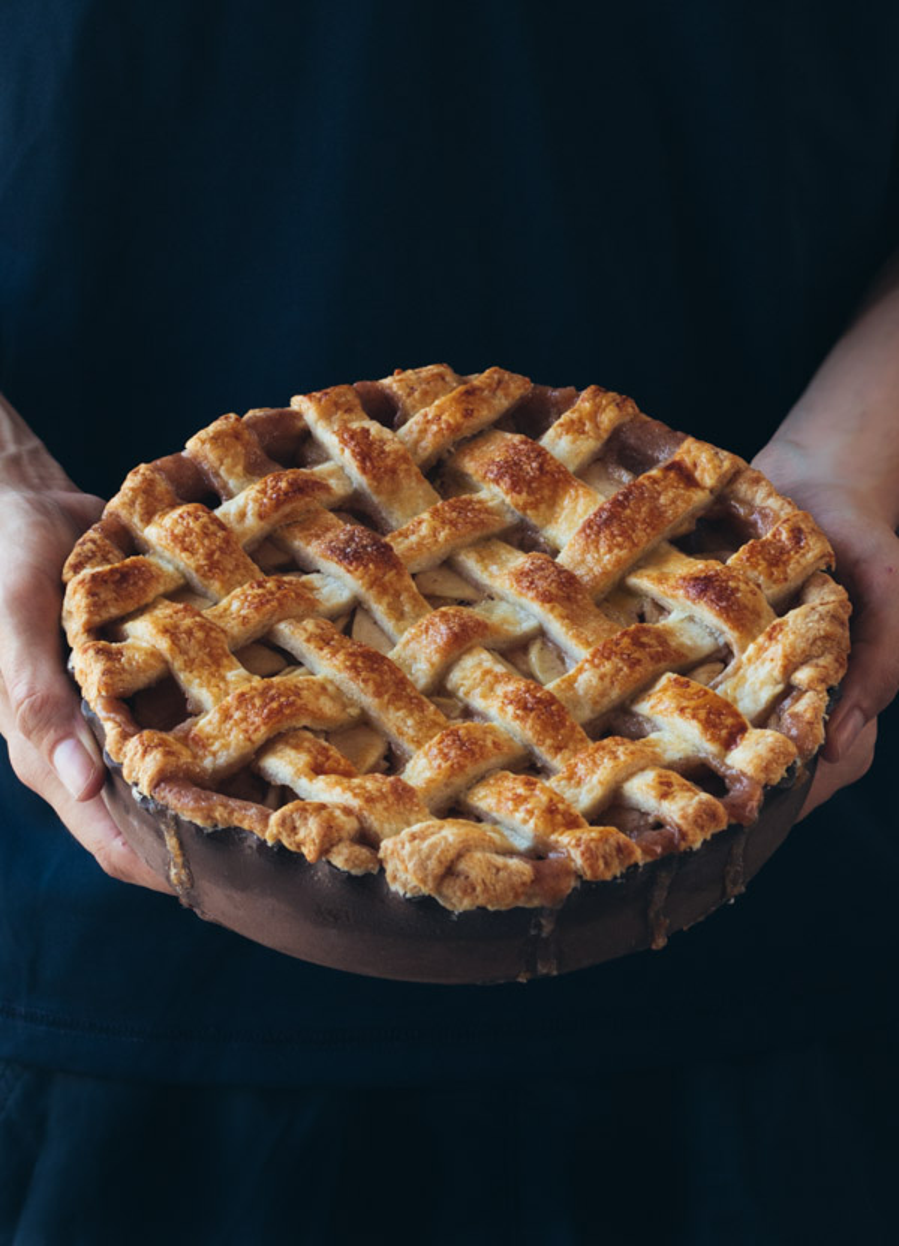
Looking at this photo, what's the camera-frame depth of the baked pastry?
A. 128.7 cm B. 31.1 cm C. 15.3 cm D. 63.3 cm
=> D
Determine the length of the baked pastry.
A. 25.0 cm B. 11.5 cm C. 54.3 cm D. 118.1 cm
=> A
